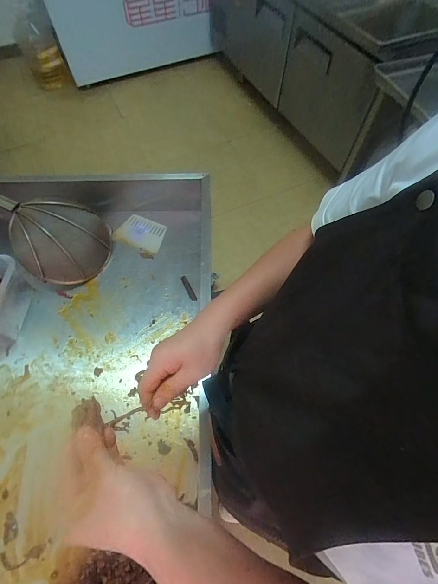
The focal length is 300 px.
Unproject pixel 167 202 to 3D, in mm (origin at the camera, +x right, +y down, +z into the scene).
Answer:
(-172, -302, 1023)

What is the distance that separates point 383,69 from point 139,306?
1.014m

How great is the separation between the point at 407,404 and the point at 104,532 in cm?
25.8

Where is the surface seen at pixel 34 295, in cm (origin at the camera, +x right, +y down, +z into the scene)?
(-54.5, 1.0, 90.0)

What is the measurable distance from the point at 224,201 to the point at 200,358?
1.358m

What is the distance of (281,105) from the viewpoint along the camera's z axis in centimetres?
127.4

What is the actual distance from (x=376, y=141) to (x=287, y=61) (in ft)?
1.417

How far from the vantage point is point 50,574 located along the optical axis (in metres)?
0.614

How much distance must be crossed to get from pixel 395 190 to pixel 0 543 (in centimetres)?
94.5

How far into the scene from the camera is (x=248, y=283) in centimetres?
40.3

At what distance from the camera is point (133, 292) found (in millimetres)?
909

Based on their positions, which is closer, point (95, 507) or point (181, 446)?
point (95, 507)

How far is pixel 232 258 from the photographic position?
1.591 meters

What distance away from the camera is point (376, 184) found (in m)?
0.287

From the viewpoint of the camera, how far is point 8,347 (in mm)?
838

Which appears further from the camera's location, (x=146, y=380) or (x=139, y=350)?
(x=139, y=350)

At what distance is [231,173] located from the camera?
1.648 meters

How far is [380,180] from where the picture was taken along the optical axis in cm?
28.2

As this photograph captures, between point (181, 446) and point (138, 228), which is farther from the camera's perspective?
point (138, 228)

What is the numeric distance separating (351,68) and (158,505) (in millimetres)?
1428

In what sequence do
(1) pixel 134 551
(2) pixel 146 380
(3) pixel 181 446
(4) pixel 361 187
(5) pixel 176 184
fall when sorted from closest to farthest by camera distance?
(1) pixel 134 551 → (4) pixel 361 187 → (2) pixel 146 380 → (3) pixel 181 446 → (5) pixel 176 184

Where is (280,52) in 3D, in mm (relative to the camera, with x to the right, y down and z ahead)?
(211, -817, 1038)

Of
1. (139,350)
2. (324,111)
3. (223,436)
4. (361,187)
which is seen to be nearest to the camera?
(361,187)
